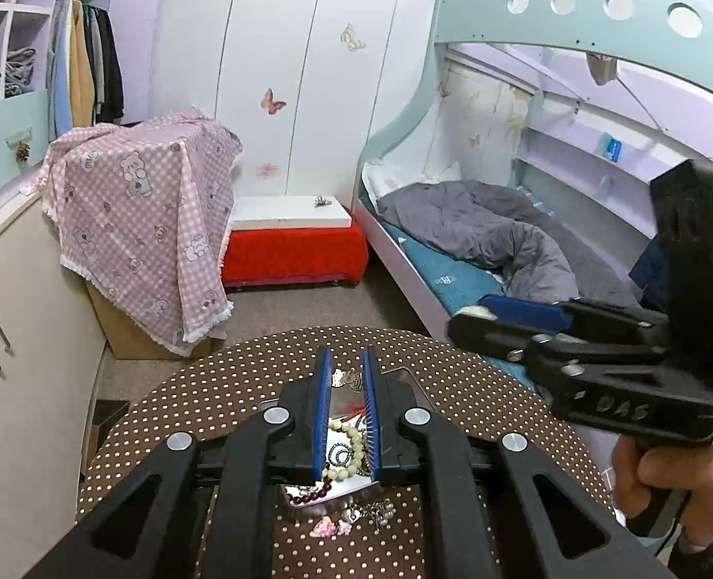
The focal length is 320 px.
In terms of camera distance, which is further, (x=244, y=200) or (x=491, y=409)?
(x=244, y=200)

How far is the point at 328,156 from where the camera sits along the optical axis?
1.55 meters

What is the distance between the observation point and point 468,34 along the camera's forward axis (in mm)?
1016

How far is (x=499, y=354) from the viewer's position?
131 mm

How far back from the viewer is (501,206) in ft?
4.75

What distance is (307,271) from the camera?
151.7 cm

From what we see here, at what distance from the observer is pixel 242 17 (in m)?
0.96

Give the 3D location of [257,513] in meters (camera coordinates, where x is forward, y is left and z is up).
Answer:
(0.049, 0.019, -0.044)

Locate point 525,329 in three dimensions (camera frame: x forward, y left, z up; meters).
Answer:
(0.129, -0.077, -0.019)

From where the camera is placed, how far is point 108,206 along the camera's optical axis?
2.229ft

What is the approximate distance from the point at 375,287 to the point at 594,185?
1.43 meters

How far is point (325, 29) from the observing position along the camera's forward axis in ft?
3.69

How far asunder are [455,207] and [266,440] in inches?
58.31

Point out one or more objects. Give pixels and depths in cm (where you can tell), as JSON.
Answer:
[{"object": "metal box", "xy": [345, 491]}, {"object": "small silver charm", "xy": [348, 379], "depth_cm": 12.8}, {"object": "bed", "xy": [473, 232], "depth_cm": 121.4}, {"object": "red bench", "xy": [294, 253], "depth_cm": 143.2}, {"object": "pink checked cover", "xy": [140, 217], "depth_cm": 73.2}]

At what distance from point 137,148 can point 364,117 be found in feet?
3.86

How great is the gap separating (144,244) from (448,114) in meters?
1.67

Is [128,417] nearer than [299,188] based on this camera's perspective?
Yes

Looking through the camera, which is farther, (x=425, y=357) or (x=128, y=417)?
(x=425, y=357)
